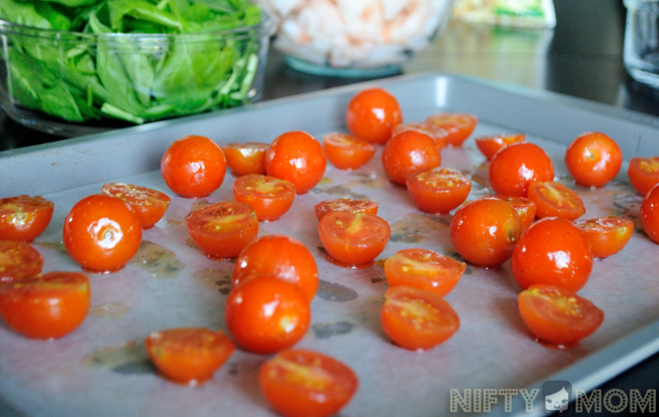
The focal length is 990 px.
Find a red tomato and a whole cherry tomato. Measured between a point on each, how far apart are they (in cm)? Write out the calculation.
Red tomato: pixel (189, 353), depth ~ 27.9 cm
Whole cherry tomato: pixel (553, 256), depth ~ 32.5 cm
Difference across the image ~ 11.6 cm
Depth difference = 32.5 - 27.9 = 4.6 cm
Total distance = sqrt(difference across the image**2 + depth difference**2) = sqrt(11.6**2 + 4.6**2) = 12.5 cm
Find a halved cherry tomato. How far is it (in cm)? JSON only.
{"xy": [558, 315], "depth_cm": 30.3}
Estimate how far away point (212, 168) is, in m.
0.39
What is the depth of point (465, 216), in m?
0.35
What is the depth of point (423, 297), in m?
0.31
